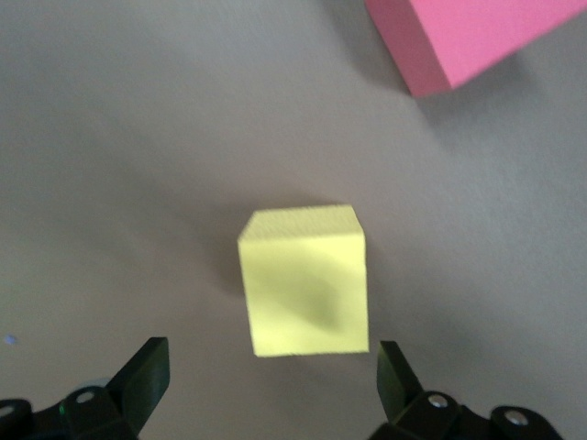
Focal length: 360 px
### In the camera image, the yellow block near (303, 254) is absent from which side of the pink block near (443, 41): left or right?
Right

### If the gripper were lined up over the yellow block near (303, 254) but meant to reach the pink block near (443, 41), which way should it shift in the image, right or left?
Right

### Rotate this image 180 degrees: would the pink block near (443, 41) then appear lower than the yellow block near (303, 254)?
Yes

